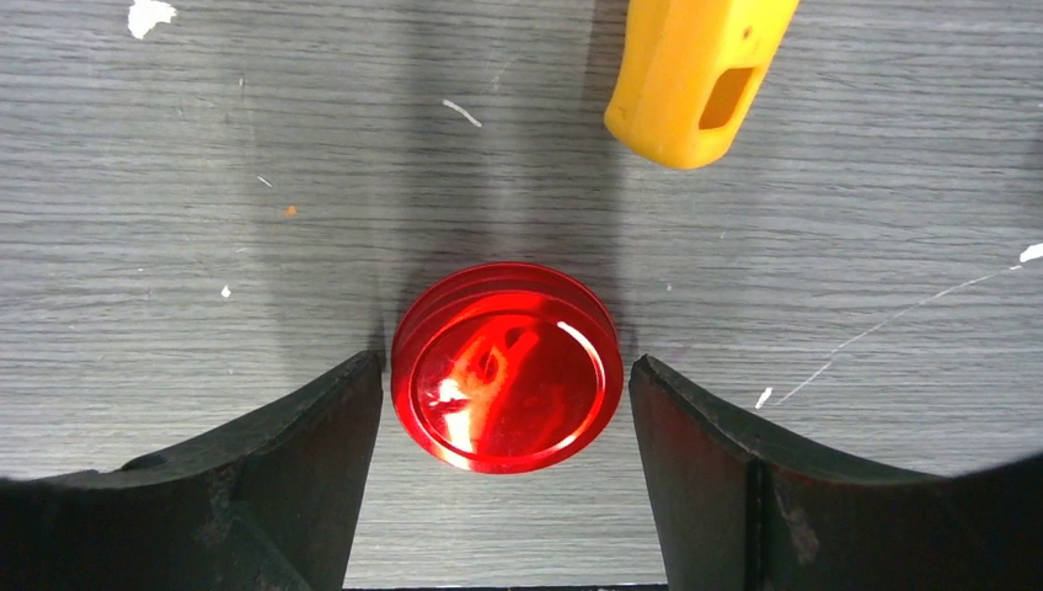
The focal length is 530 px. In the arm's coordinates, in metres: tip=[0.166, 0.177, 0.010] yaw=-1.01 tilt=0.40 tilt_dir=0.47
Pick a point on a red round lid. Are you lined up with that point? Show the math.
Red round lid: pixel (507, 367)
Where the gripper would land: (504, 366)
Offset right in the picture ≈ 0.001 m
Offset up in the picture ≈ 0.009 m
Picture right, in the arm's axes = (cos(yaw), sin(yaw)) = (cos(-1.01), sin(-1.01)) = (0.532, -0.847)
Picture up, in the arm's axes = (-sin(yaw), cos(yaw)) = (0.847, 0.532)
Move = offset right × picture right + offset up × picture up = 0.001 × (0.532, -0.847) + 0.009 × (0.847, 0.532) = (0.008, 0.004) m
Target = tip + move = (0.166, 0.177) + (0.008, 0.004) = (0.174, 0.181) m
Distance to move = √(0.008² + 0.004²) = 0.009 m
Lined up (within 0.02 m)? 0.009 < 0.02, so yes
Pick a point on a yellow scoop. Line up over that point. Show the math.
Yellow scoop: pixel (695, 75)
Where the gripper would land: (504, 366)
Offset right in the picture ≈ 0.033 m
Offset up in the picture ≈ 0.077 m
Picture right, in the arm's axes = (cos(yaw), sin(yaw)) = (cos(-1.01), sin(-1.01)) = (0.532, -0.847)
Picture up, in the arm's axes = (-sin(yaw), cos(yaw)) = (0.847, 0.532)
Move = offset right × picture right + offset up × picture up = 0.033 × (0.532, -0.847) + 0.077 × (0.847, 0.532) = (0.083, 0.013) m
Target = tip + move = (0.166, 0.177) + (0.083, 0.013) = (0.249, 0.190) m
Distance to move = √(0.083² + 0.013²) = 0.084 m
Lined up before moving (within 0.02 m)? 0.084 ≥ 0.02, so no
